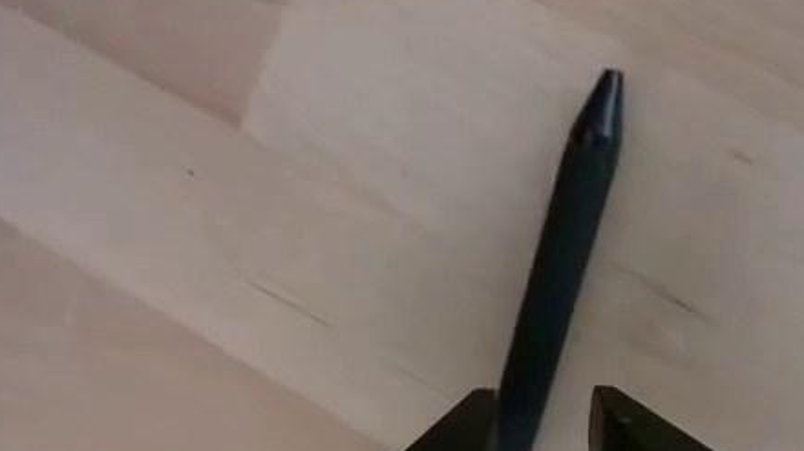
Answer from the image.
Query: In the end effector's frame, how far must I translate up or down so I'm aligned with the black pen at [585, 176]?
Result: 41 mm up
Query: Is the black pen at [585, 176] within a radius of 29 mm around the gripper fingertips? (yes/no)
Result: no
